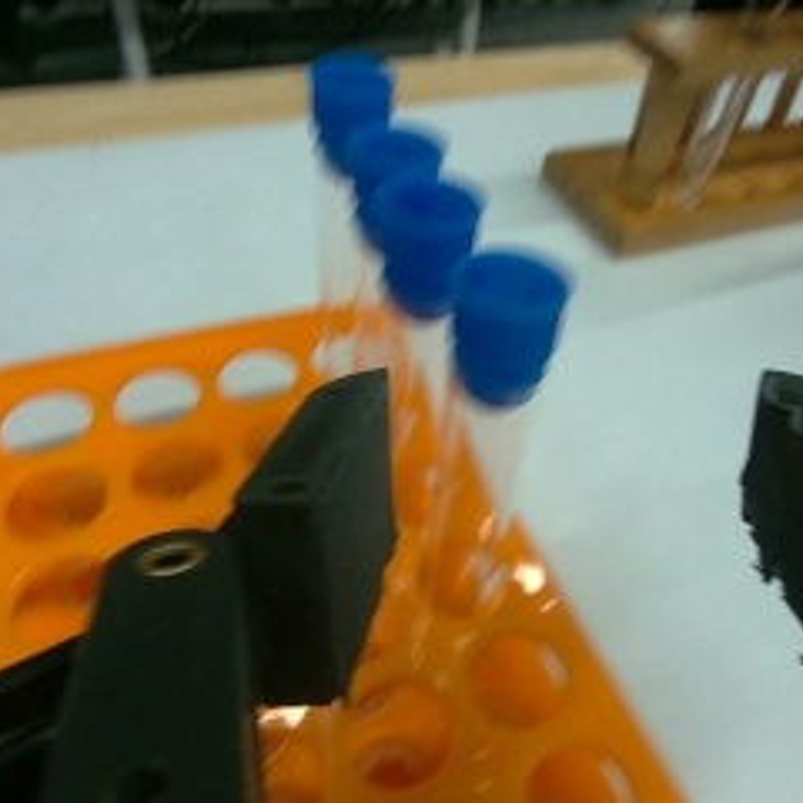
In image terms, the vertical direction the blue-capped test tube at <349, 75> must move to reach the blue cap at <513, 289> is down.
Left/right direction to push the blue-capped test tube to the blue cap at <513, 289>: right.
